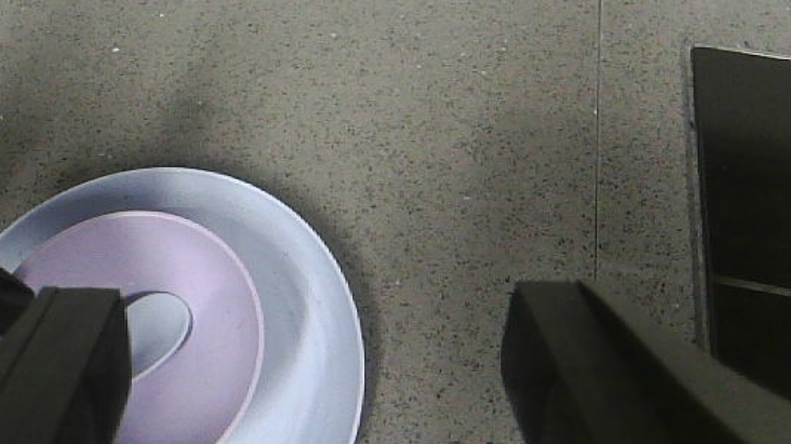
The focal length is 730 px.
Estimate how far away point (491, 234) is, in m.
0.438
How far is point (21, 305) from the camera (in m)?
0.314
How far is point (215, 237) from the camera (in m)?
0.369
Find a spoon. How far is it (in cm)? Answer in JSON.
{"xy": [157, 314], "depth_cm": 40.0}
